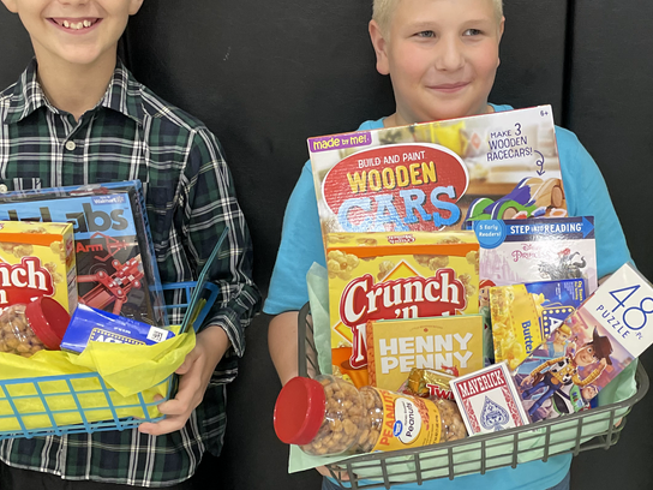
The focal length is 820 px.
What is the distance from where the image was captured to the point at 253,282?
1623 millimetres

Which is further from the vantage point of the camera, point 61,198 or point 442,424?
point 61,198

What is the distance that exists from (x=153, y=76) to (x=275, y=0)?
28 cm

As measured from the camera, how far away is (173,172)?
5.09 feet

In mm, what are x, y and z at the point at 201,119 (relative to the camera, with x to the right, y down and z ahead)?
(-243, -246, 1686)

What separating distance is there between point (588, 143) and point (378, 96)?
1.41 feet

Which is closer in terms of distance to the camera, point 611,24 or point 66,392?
point 66,392

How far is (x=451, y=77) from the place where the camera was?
1.31m

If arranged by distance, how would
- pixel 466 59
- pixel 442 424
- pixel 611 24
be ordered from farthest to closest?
pixel 611 24 > pixel 466 59 > pixel 442 424

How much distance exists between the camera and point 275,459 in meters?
1.80

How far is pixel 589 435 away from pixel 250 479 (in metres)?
0.92

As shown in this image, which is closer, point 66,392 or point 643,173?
point 66,392

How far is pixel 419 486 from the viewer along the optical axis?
53.6 inches

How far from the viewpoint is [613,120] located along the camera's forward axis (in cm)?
159

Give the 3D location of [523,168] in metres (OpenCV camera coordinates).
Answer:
(0.30, -0.11, 1.21)

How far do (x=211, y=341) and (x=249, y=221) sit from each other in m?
0.38

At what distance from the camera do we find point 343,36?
162 centimetres

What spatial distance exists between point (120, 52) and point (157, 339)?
0.72 metres

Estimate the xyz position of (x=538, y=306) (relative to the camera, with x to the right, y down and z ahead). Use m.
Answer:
(0.30, 0.09, 1.14)

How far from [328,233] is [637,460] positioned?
0.97 meters

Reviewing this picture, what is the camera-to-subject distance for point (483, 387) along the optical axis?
3.54 ft

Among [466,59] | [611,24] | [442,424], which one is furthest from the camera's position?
[611,24]

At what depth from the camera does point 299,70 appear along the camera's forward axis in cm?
165
